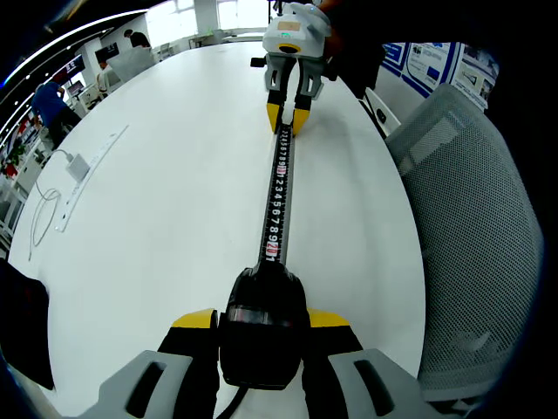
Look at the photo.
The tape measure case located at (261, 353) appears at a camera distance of 7.0 cm.
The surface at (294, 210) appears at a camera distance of 20.4 cm.
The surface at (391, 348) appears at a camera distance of 13.0 cm.
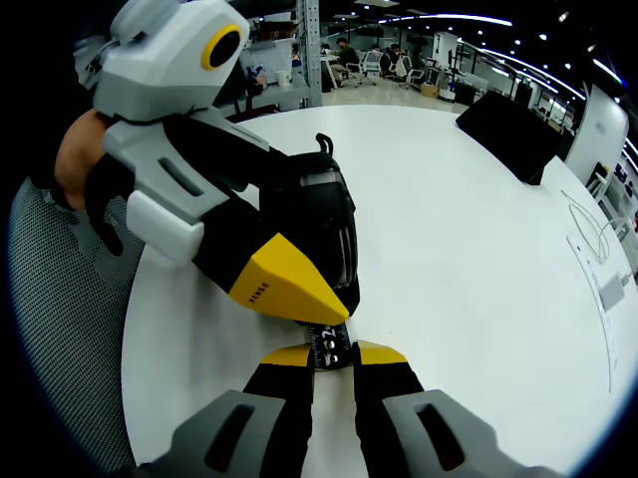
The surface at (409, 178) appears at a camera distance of 22.6 cm.
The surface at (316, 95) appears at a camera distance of 73.8 cm.
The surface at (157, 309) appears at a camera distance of 13.7 cm.
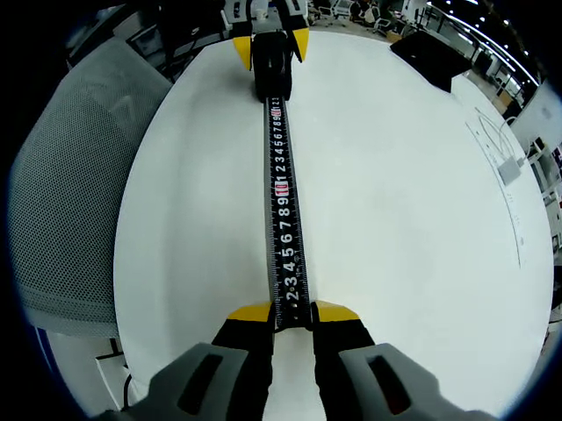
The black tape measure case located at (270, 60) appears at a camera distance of 14.9 cm.
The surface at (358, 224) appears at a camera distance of 14.7 cm.
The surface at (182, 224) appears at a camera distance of 15.0 cm.
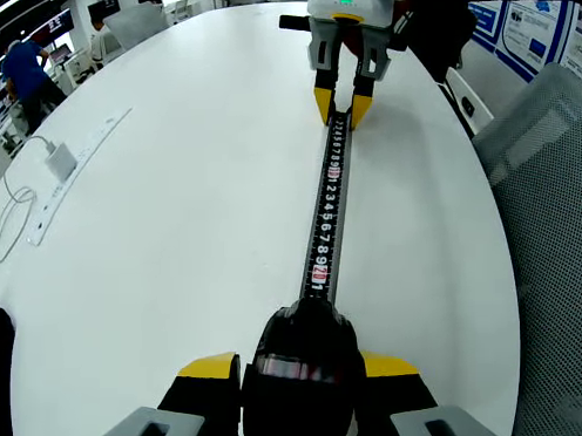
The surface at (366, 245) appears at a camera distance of 19.7 cm.
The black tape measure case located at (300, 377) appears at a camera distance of 7.1 cm.
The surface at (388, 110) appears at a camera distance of 31.0 cm.
